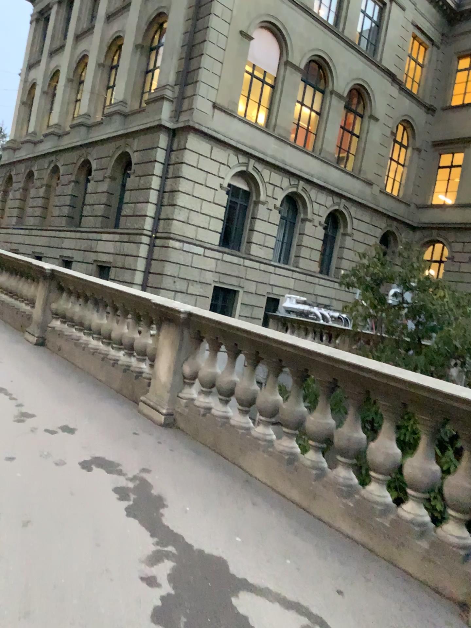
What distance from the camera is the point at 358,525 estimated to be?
10.2 feet

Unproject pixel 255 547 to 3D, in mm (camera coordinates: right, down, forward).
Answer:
(111, 1305, 2867)

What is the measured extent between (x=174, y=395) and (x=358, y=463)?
6.14ft

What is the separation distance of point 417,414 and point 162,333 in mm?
2507

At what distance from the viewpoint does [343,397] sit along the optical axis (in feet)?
11.3

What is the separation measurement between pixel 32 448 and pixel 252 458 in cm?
155

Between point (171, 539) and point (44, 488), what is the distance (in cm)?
87

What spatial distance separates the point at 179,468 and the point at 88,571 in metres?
1.40

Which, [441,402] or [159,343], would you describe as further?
[159,343]

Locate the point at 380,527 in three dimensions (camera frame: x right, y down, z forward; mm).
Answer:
(833, 1261, 3018)

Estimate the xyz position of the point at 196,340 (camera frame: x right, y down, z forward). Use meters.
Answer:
(-0.33, 0.29, 4.58)

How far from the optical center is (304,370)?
370 cm

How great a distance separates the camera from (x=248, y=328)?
3.96m

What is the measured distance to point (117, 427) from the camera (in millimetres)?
4406

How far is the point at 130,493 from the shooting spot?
3.24m

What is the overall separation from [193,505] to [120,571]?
2.79 ft

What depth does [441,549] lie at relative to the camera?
9.09 feet

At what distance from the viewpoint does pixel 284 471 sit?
3611mm

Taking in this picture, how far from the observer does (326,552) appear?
294 cm
